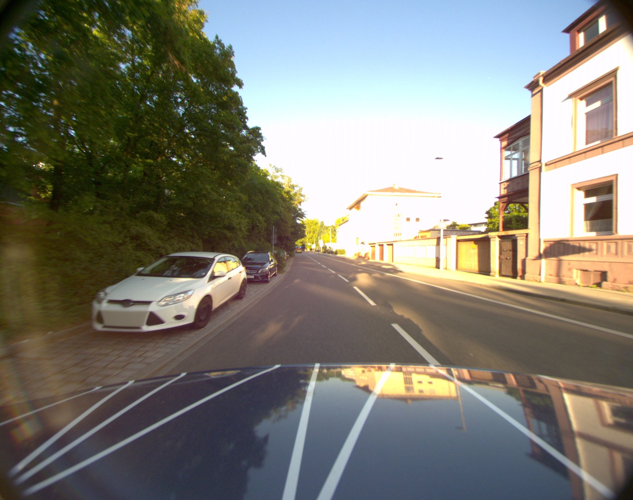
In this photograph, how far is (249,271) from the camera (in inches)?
385

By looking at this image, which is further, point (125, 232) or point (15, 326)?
point (125, 232)

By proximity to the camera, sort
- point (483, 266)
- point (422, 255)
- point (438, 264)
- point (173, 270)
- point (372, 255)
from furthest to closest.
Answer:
point (372, 255) → point (422, 255) → point (438, 264) → point (483, 266) → point (173, 270)

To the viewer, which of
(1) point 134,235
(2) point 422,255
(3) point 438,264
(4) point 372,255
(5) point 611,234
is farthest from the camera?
(4) point 372,255

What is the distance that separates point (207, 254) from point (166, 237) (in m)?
2.28

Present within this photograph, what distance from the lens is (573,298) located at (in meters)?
7.34

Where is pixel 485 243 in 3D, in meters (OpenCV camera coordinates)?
(10.49, -0.56, 13.87)

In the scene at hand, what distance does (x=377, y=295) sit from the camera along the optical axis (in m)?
7.79

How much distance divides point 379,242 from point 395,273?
65.6 feet

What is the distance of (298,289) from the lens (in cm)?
954

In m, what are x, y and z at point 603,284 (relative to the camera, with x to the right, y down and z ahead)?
(10.53, 1.19, 8.18)

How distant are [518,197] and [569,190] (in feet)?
8.74

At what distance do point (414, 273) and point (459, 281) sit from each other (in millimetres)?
4299

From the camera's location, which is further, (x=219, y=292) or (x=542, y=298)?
(x=542, y=298)

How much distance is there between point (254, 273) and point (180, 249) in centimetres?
303

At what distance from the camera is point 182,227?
30.7 ft

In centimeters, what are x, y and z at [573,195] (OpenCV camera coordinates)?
(1050, -232, 913)

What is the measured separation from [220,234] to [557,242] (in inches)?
576

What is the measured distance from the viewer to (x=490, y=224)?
179 feet

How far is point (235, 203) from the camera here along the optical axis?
1042 centimetres

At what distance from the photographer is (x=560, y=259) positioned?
31.4 ft

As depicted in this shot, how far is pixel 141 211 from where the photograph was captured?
30.1 ft

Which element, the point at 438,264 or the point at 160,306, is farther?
the point at 438,264
